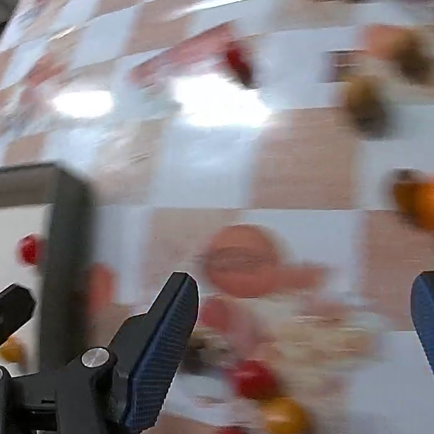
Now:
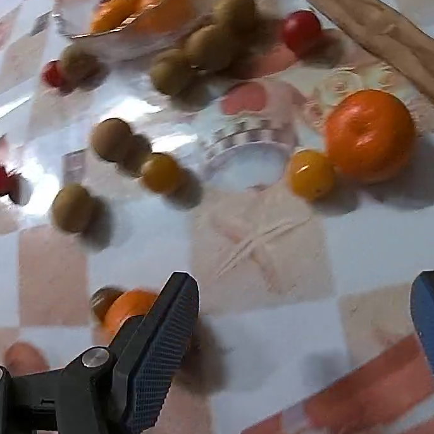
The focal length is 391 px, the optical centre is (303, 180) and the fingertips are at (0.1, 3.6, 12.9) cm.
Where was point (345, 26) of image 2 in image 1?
out of view
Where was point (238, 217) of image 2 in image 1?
out of view
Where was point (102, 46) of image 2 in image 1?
out of view
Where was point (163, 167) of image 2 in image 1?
out of view
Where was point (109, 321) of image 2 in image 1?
[421, 197]
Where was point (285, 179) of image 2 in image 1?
out of view
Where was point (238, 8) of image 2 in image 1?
out of view
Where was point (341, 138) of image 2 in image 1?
out of view
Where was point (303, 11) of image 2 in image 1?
out of view
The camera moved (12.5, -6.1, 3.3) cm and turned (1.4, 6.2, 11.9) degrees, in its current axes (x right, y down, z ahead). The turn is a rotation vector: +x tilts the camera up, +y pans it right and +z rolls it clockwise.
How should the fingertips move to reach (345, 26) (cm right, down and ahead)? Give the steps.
In image 1: out of view, so can't triangulate
Depth ≈ 19.6 cm
Right of the camera ≈ 2.2 cm
Down from the camera ≈ -8.2 cm
Offset = (right, down, depth) − fingertips = (2.2, -8.2, 19.6) − (0.1, 3.6, 12.9) = (2.1, -11.8, 6.7) cm
Between the fingers? no
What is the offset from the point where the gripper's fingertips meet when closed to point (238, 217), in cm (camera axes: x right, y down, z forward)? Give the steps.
In image 1: out of view, so can't triangulate
Depth ≈ 18.2 cm
Right of the camera = (x − centre x) × depth ÷ focal length = (238 − 303) × 18.2 ÷ 391 = -3.0 cm
Down from the camera = (y − centre y) × depth ÷ focal length = (217 − 180) × 18.2 ÷ 391 = 1.7 cm
Offset = (right, down, depth) − fingertips = (-3.0, 1.7, 18.2) − (0.1, 3.6, 12.9) = (-3.1, -1.9, 5.3) cm
Between the fingers? no
